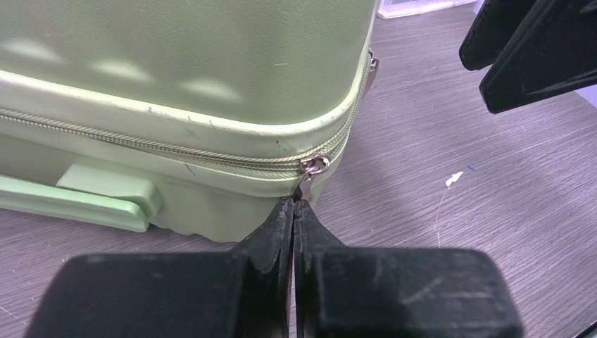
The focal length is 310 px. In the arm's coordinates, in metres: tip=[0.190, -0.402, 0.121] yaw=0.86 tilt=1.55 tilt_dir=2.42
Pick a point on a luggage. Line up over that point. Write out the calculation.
Luggage: at (172, 98)
Spot straight below the gripper: (293, 207)
Gap right in the picture ≈ -0.052 m
Gap up in the picture ≈ 0.012 m
Picture right, in the arm's axes = (cos(yaw), sin(yaw)) = (cos(0.86), sin(0.86)) = (0.652, 0.758)
Picture up, in the arm's axes = (-sin(yaw), cos(yaw)) = (-0.758, 0.652)
Move = gap right × picture right + gap up × picture up = -0.052 × (0.652, 0.758) + 0.012 × (-0.758, 0.652) = (-0.043, -0.032) m
Goal = tip + move = (0.190, -0.402) + (-0.043, -0.032) = (0.147, -0.434) m
Distance to move = √((-0.043)² + (-0.032)²) = 0.054 m
Lined up to begin with (within 0.02 m)? 0.054 ≥ 0.02, so no
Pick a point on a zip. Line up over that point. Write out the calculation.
Zip: at (282, 167)
Spot straight below the gripper: (293, 207)
Gap right in the picture ≈ -0.008 m
Gap up in the picture ≈ 0.003 m
Picture right, in the arm's axes = (cos(yaw), sin(yaw)) = (cos(0.86), sin(0.86)) = (0.652, 0.758)
Picture up, in the arm's axes = (-sin(yaw), cos(yaw)) = (-0.758, 0.652)
Move = gap right × picture right + gap up × picture up = -0.008 × (0.652, 0.758) + 0.003 × (-0.758, 0.652) = (-0.007, -0.004) m
Goal = tip + move = (0.190, -0.402) + (-0.007, -0.004) = (0.183, -0.406) m
Distance to move = √((-0.007)² + (-0.004)²) = 0.008 m
Lined up to begin with (within 0.02 m)? 0.008 < 0.02, so yes
